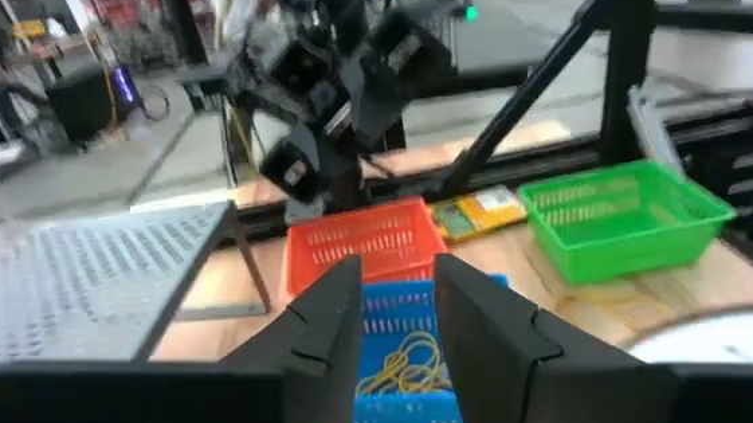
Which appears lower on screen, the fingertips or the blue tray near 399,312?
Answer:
The blue tray near 399,312 is lower in the image.
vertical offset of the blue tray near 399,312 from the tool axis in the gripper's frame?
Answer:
It's 17.6 cm down.
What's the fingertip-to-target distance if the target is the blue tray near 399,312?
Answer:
About 29.1 cm from the blue tray near 399,312.
